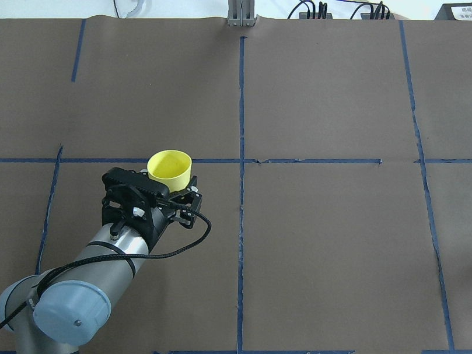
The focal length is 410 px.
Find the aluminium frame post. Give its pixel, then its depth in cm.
(241, 13), 99.2 cm
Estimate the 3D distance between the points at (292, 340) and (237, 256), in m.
0.19
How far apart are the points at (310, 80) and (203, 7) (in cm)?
45.4
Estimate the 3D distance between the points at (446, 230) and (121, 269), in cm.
65.8
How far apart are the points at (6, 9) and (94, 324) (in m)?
1.15
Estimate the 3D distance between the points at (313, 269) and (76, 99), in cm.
66.2
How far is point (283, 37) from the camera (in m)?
1.02
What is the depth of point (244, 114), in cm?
94.1
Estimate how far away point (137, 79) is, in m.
0.97
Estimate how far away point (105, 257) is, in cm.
50.7
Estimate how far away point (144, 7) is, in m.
1.19
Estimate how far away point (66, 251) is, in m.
0.82
